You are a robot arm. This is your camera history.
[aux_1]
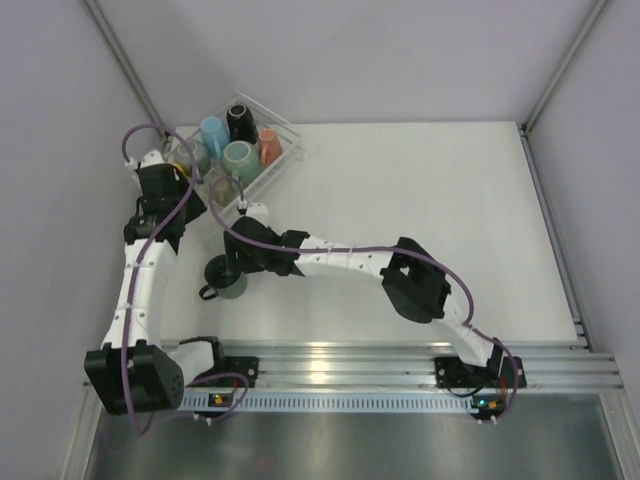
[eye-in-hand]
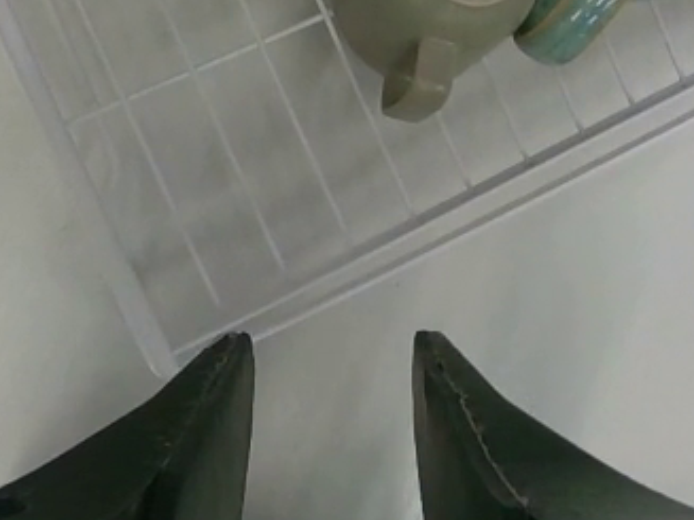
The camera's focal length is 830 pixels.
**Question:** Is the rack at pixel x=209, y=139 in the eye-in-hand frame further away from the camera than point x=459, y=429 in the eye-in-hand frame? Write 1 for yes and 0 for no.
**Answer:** 1

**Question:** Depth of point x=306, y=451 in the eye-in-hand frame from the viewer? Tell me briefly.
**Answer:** About 0.346 meters.

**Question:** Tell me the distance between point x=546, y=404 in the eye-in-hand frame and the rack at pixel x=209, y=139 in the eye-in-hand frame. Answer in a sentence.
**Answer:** I'd say 0.189 meters.

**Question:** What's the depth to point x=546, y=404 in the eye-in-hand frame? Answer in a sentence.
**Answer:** Its depth is about 0.374 meters.

